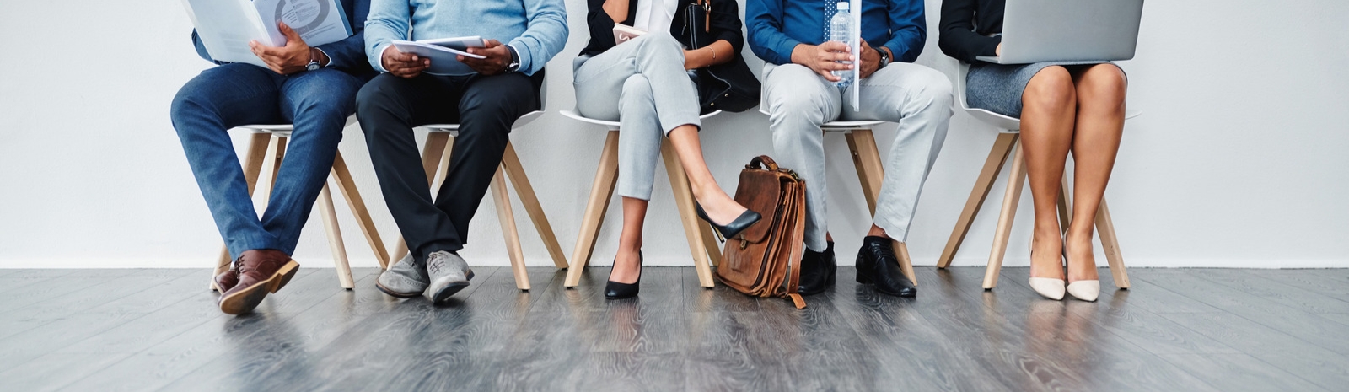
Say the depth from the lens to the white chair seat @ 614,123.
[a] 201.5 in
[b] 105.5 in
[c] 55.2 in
b
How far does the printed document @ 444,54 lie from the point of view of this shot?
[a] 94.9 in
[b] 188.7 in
a
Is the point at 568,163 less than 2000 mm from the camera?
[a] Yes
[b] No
b
